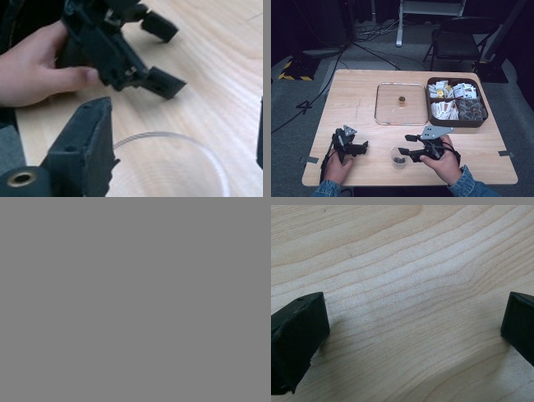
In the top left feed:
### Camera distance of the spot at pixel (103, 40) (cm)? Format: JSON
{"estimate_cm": 26.2}

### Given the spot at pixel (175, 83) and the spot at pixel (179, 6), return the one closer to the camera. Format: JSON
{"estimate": "spot at pixel (175, 83)"}

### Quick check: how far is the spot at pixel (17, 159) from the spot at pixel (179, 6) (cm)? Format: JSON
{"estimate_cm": 94.2}

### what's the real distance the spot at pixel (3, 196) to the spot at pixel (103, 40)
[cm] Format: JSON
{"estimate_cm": 21.0}

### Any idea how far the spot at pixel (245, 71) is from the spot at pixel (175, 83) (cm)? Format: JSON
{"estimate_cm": 8.2}

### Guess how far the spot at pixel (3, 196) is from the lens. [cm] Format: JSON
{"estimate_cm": 6.3}

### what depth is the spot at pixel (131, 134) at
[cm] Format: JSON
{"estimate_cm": 28.6}

